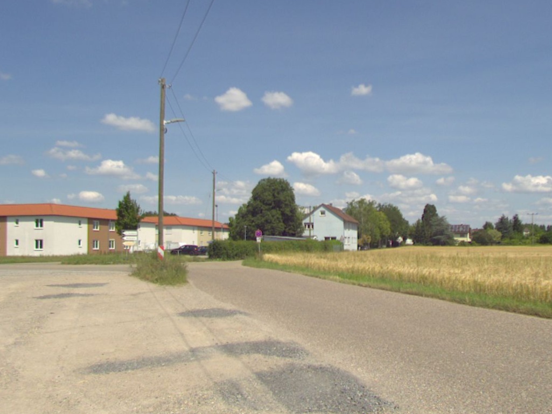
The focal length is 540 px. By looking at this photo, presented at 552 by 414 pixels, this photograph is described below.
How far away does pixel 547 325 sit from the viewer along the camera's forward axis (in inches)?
331

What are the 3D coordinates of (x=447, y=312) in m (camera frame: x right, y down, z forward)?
(3.31, 1.99, 10.19)

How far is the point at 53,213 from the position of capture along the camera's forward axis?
74.8m

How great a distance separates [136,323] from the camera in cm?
993

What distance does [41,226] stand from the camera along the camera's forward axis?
73.2 meters

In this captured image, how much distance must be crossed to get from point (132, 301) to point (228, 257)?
43.0m

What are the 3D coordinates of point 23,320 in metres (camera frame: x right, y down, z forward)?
(-5.04, 2.22, 10.85)

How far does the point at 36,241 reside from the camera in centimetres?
7353

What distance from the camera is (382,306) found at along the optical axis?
11289mm

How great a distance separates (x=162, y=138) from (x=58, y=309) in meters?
12.0

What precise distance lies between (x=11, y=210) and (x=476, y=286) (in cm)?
7740

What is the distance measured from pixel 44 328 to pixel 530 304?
9053 mm

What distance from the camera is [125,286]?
63.0 ft

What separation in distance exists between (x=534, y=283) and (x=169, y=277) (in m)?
12.5

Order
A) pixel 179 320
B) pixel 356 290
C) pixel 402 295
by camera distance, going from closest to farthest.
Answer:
pixel 179 320 → pixel 402 295 → pixel 356 290

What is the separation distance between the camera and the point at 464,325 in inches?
333

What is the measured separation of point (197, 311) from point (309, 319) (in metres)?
2.93

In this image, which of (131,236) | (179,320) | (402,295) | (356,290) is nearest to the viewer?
(179,320)

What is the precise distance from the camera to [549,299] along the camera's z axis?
11.4 m

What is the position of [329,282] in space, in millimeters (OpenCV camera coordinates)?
(1950, 2650, 19151)

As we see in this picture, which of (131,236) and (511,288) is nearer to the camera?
(511,288)

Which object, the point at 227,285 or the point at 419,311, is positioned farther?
the point at 227,285
